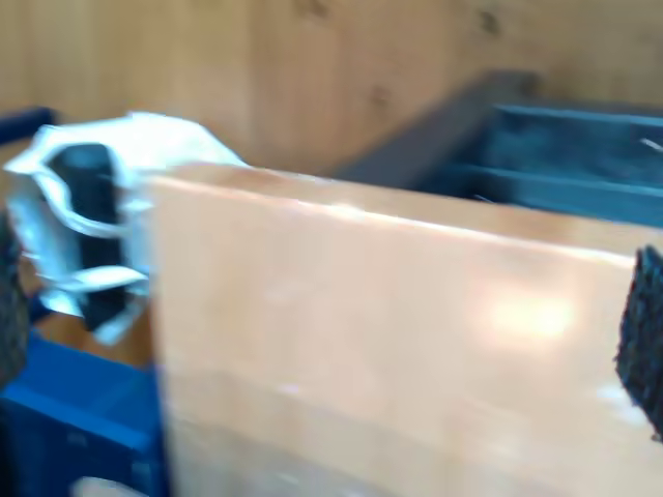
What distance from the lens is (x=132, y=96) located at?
590 millimetres

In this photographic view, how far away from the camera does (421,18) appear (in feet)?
1.475

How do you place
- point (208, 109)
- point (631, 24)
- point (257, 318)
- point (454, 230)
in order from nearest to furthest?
point (454, 230) → point (257, 318) → point (631, 24) → point (208, 109)

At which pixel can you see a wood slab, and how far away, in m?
[394, 351], 0.238 m

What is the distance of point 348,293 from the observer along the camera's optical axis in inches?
9.33

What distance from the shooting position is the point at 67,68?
2.013 feet

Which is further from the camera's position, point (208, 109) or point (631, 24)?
point (208, 109)

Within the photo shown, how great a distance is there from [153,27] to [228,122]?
10.5cm

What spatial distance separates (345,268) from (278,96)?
0.323 metres

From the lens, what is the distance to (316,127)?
0.517m

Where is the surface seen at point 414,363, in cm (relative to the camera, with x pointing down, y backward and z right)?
(4.4, -23.6, 2.8)

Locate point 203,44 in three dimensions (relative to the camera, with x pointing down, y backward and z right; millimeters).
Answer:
(-172, -538, -115)

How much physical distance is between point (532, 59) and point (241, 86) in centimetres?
23.9

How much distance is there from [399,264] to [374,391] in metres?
0.058

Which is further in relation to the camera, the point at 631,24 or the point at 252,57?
the point at 252,57

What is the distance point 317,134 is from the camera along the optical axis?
518 mm

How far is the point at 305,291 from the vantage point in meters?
0.245

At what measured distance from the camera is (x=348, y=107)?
19.60 inches
